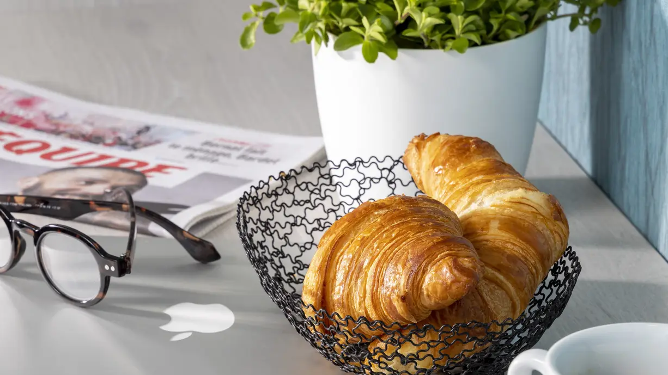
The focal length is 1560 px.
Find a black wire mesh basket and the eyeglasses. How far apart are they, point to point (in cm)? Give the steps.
Black wire mesh basket: at (363, 340), depth ≈ 73.7 cm
Eyeglasses: at (57, 241), depth ≈ 87.7 cm
Gap in the image plane ≈ 17.5 cm
Depth gap = 87.7 - 73.7 = 14.0 cm
Straight-line distance = √(gap in the image plane² + depth gap²) = √(17.5² + 14.0²) = 22.4 cm
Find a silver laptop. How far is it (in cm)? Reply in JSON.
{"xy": [128, 358], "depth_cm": 80.3}
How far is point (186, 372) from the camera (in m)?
0.787
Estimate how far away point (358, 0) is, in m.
0.876
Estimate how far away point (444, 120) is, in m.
0.905
